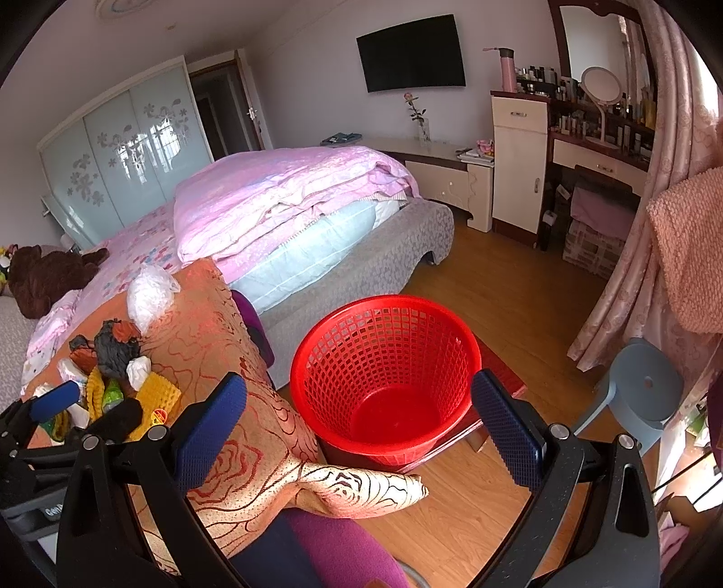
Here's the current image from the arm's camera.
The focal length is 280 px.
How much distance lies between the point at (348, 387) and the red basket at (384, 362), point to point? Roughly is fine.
Best guess: 3 inches.

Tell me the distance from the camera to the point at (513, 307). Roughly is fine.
Depth: 39 inches.

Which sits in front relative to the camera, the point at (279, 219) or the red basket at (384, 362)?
the red basket at (384, 362)

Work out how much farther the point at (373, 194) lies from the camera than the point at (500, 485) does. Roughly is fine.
Just about 17 inches.

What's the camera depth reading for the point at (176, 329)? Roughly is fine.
Depth: 12 inches.

